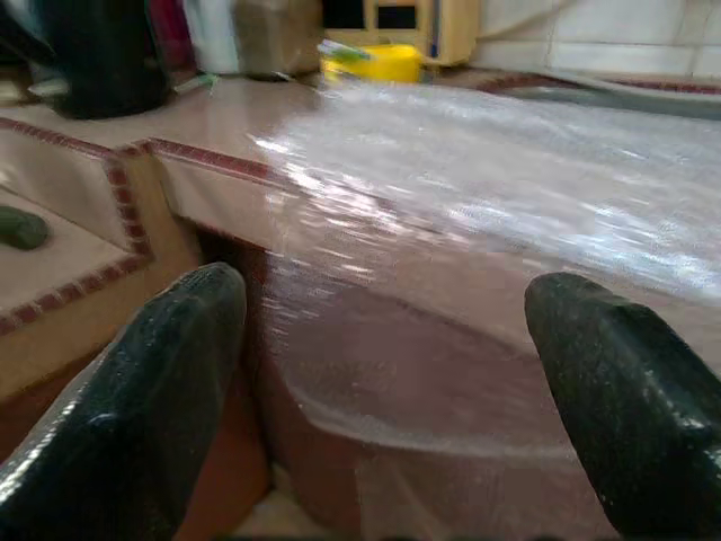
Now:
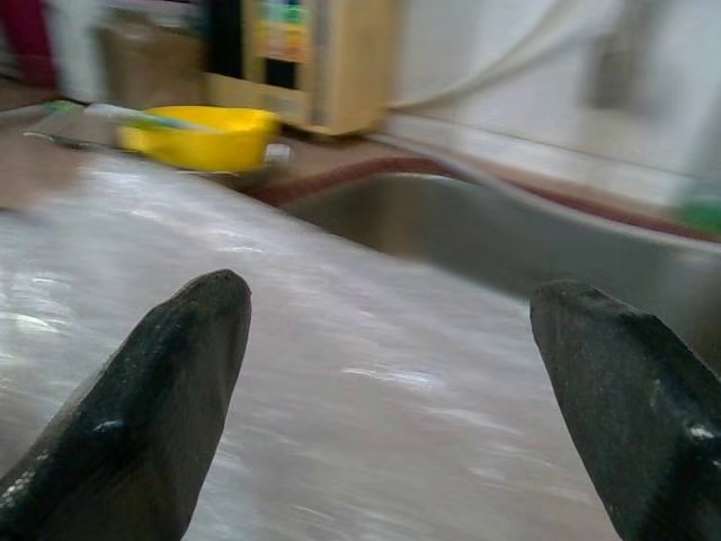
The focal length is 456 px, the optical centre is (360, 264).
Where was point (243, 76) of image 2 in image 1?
[365, 24]
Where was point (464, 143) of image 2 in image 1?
[560, 56]
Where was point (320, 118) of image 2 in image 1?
[438, 51]
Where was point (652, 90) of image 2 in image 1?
out of view
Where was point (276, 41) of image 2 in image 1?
out of view
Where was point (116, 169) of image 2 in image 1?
[344, 88]
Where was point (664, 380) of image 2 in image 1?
on the gripper
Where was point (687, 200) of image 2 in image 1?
out of view
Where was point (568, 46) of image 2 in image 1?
out of view
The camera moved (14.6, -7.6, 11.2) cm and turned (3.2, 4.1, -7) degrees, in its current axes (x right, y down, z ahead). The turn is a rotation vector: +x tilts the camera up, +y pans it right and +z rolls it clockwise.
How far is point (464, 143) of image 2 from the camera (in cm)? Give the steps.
Same point in image 1: (560, 56)
Lens distortion: small
Without the rotation = (560, 56) rotated by (-3.2, -4.1, 7) degrees = (539, 114)
Parallax in x = 539 - 464 = 75 px
Pixels from centre = 539 - 360 = 179 px
Depth = (focal length × move right - pixels from centre × move ahead) / parallax = (456 × 14.6 - 179 × 11.2) / 75 = (6657.6 - 2004.8) / 75 = 4652.8 / 75 = 62.0 cm
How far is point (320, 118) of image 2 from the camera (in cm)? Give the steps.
Same point in image 1: (438, 51)
Lens distortion: small
Without the rotation = (438, 51) rotated by (-3.2, -4.1, 7) degrees = (426, 92)
Parallax in x = 426 - 320 = 106 px
Pixels from centre = 426 - 360 = 66 px
Depth = (focal length × move right - pixels from centre × move ahead) / parallax = (456 × 14.6 - 66 × 11.2) / 106 = (6657.6 - 739.2) / 106 = 5918.4 / 106 = 55.8 cm
